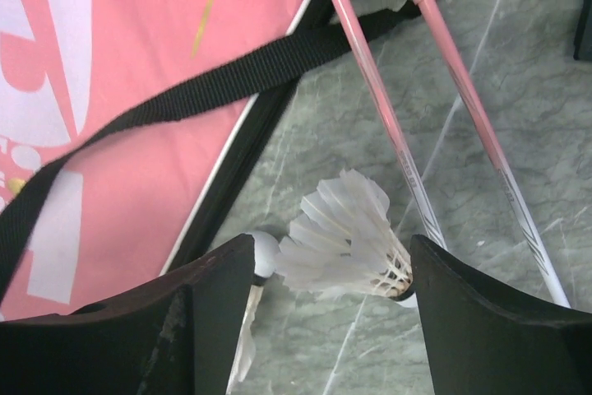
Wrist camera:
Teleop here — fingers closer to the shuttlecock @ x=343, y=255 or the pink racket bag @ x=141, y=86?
shuttlecock
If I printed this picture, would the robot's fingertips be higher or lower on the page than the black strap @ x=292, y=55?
lower
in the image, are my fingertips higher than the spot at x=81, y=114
no
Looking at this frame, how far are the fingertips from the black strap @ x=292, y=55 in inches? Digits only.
3.4
